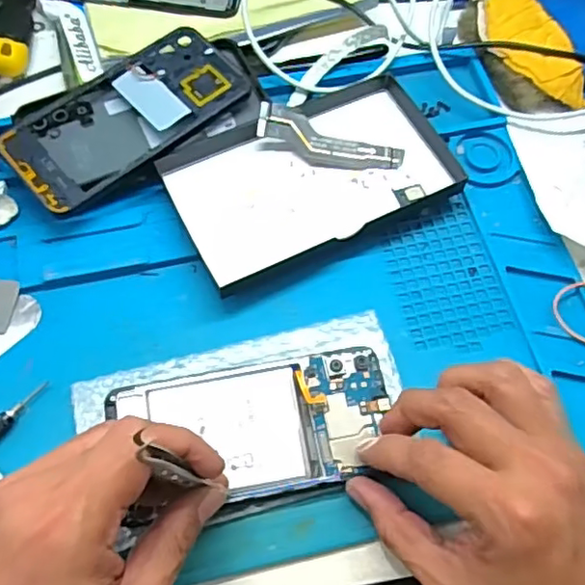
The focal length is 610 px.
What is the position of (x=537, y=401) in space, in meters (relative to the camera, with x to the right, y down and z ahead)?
(0.113, 0.050, 0.282)

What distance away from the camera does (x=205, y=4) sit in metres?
0.466

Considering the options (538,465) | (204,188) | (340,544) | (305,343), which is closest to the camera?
(538,465)

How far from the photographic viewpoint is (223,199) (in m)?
0.399

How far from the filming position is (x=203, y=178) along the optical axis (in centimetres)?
40.4

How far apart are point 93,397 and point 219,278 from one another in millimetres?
98

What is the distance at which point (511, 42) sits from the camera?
0.452 m

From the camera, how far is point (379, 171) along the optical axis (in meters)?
0.413

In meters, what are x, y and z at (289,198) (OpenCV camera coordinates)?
(-0.002, -0.062, 0.403)

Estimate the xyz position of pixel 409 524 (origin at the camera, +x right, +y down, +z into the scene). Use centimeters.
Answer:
(5.6, 11.1, 29.3)

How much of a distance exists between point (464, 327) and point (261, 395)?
0.134 m

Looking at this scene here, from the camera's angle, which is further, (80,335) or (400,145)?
(400,145)

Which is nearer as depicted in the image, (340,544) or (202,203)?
(340,544)

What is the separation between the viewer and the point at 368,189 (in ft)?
1.335

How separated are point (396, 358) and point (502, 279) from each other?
8.9 cm

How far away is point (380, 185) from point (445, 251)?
0.201 feet

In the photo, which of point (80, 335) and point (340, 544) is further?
point (80, 335)

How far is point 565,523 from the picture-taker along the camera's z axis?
246mm

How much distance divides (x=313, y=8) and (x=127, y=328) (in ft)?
0.931

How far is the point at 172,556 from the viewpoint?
0.863 ft

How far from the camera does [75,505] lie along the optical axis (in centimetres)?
22.6

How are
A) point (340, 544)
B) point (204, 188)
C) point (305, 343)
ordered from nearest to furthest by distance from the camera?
point (340, 544) → point (305, 343) → point (204, 188)

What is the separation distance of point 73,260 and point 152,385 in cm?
9.9
